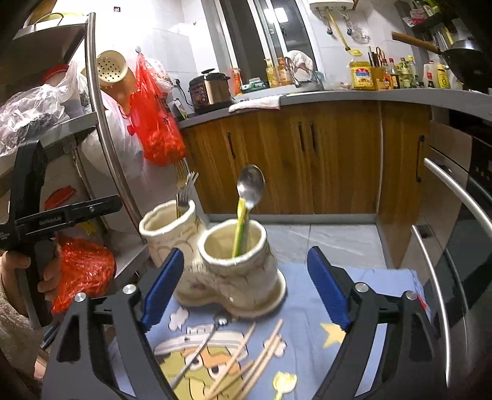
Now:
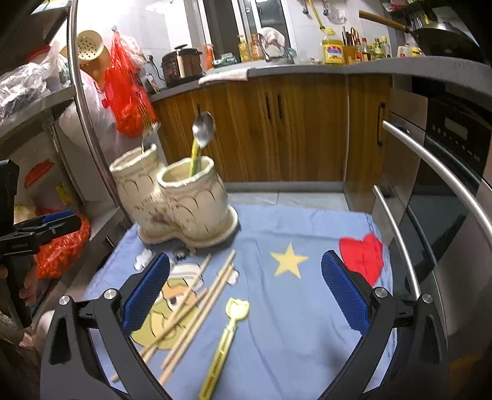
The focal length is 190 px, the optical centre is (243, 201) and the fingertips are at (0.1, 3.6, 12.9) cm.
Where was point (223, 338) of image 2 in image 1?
out of view
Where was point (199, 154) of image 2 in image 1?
[246, 217]
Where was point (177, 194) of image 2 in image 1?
[225, 272]
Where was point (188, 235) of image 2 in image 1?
[233, 304]
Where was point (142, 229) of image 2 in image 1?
[178, 291]
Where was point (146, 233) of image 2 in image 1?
[183, 294]
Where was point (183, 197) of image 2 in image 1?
[232, 275]
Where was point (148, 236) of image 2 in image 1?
[185, 298]
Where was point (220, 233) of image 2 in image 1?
[267, 303]
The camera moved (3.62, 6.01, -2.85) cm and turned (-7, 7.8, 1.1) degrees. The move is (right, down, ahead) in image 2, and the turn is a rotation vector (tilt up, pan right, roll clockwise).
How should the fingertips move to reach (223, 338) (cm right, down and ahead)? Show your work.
Match in image 1: out of view, so can't triangulate
Depth by eye ≈ 16.1 cm
Right of the camera ≈ -2.2 cm
Down from the camera ≈ 14.4 cm
Offset = (right, down, depth) - fingertips = (-2.2, 14.4, 16.1) - (0.1, 3.6, 12.9) = (-2.3, 10.8, 3.2) cm
Between the fingers? no
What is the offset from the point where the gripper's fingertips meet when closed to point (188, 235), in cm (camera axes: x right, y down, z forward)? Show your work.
Match in image 1: (233, 304)
Lens distortion: too large to triangulate
Depth by eye ≈ 26.2 cm
Right of the camera ≈ -7.9 cm
Down from the camera ≈ 4.9 cm
Offset = (right, down, depth) - fingertips = (-7.9, 4.9, 26.2) - (0.1, 3.6, 12.9) = (-8.0, 1.3, 13.3) cm
Between the fingers? no
